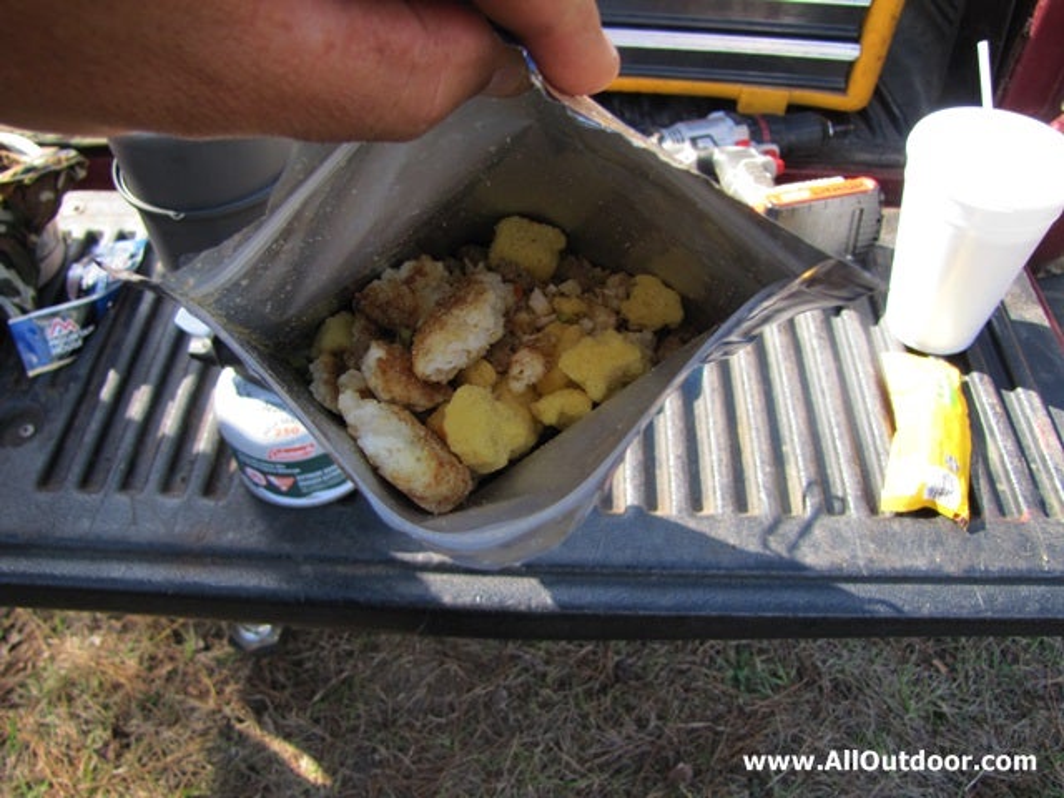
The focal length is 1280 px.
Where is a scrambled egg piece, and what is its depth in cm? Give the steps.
Location: (486, 429)
Opposite edges: (444, 409), (531, 448)
Span in the image = √((531 − 444)² + (448 − 409)²) = 95 px
Actual span ≈ 2.3 cm
Distance from the camera = focal length × actual span ÷ span in the image = 1280 × 2.3 ÷ 95 = 31.0 cm
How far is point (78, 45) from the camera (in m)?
0.221
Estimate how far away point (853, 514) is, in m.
0.402
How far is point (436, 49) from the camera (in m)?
0.242
